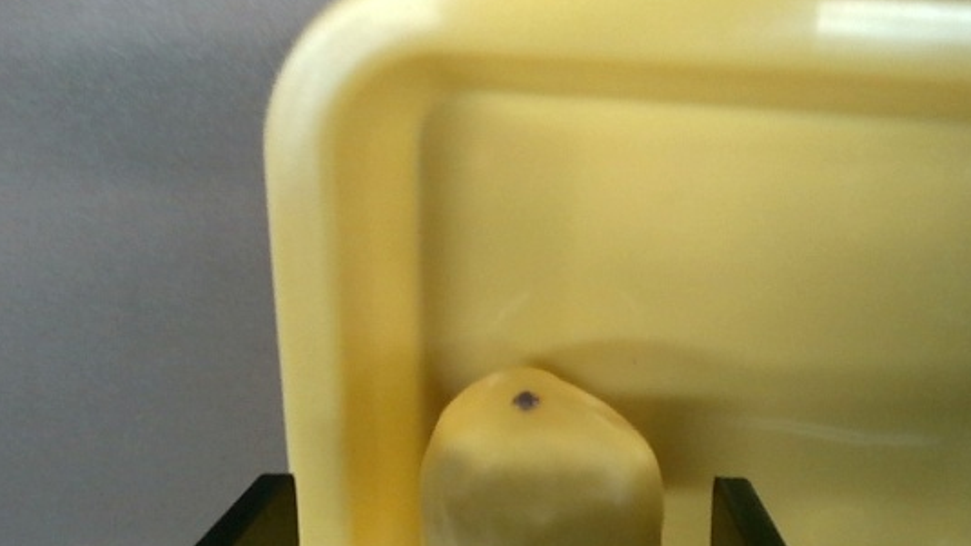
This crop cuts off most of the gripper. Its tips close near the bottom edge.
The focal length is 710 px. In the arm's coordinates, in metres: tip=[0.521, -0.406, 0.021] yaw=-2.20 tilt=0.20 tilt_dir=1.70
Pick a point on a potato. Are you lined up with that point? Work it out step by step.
Potato: at (541, 530)
Where the gripper would land: (505, 522)
Offset right in the picture ≈ 0.012 m
Offset up in the picture ≈ 0.010 m
Picture right, in the arm's axes = (cos(yaw), sin(yaw)) = (cos(-2.20), sin(-2.20)) = (-0.589, -0.808)
Picture up, in the arm's axes = (-sin(yaw), cos(yaw)) = (0.808, -0.589)
Move = offset right · picture right + offset up · picture up = 0.012 · (-0.589, -0.808) + 0.010 · (0.808, -0.589) = (0.001, -0.016) m
Goal = tip + move = (0.521, -0.406) + (0.001, -0.016) = (0.522, -0.422) m
Length of the move = √(0.001² + (-0.016)²) = 0.016 m
Lined up (within 0.02 m)? 0.016 < 0.02, so yes
